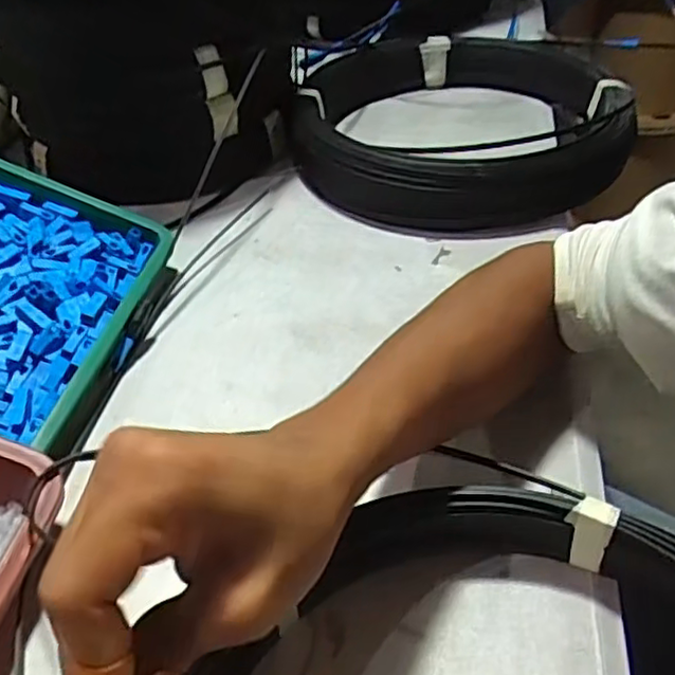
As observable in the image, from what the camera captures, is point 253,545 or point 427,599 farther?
point 427,599

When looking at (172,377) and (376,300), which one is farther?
(376,300)

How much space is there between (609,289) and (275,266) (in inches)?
10.74

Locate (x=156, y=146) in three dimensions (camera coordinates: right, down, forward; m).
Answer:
(-0.157, -0.165, 0.610)

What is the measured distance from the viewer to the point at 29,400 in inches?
16.57

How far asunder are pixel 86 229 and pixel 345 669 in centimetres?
36.6

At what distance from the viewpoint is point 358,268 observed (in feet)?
1.80

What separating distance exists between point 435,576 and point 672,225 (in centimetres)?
20.0

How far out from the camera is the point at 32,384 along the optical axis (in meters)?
0.44

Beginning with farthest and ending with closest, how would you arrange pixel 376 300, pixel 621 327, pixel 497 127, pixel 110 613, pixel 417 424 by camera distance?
1. pixel 497 127
2. pixel 376 300
3. pixel 621 327
4. pixel 417 424
5. pixel 110 613

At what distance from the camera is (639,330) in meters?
0.34

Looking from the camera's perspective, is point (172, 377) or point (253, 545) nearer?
point (253, 545)

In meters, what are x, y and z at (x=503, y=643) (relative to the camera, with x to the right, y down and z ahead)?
(0.075, 0.139, 0.321)

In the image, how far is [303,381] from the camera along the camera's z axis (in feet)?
1.50

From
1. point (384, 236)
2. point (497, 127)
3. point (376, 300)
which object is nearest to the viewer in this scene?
point (376, 300)

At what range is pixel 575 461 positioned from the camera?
0.40m

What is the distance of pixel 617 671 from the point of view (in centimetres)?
31.1

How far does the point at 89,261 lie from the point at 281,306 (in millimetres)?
143

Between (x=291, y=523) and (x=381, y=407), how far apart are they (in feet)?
0.24

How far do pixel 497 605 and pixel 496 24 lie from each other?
2.527 ft

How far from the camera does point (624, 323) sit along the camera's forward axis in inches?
13.52

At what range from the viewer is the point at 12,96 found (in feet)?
2.02

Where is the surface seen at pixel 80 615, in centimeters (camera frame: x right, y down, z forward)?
(-7.2, 7.8, 19.8)
